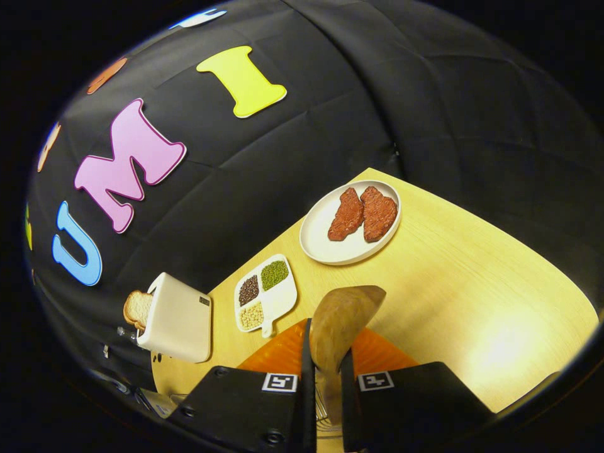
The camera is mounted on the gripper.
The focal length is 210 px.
Pick the nearer of the spot at pixel (413, 94) and the spot at pixel (389, 281). -> The spot at pixel (389, 281), by the look of it.
Tell me how far it is between the spot at pixel (261, 197) and the spot at pixel (413, 94). I need it in inches. -> I get 24.6 in.
Check: the spot at pixel (257, 292) nearer than 6 in to camera? Reply YES or NO. -> NO
How far away does the spot at pixel (285, 182) sit from the point where this was shot (inches)? -> Depth: 23.2 in.
I'd like to know which is nearer the camera: the spot at pixel (261, 197) or the spot at pixel (304, 222). -> The spot at pixel (304, 222) is nearer the lens.
What is the depth value of the spot at pixel (227, 199) (inches)? -> Somewhere near 21.3 in.
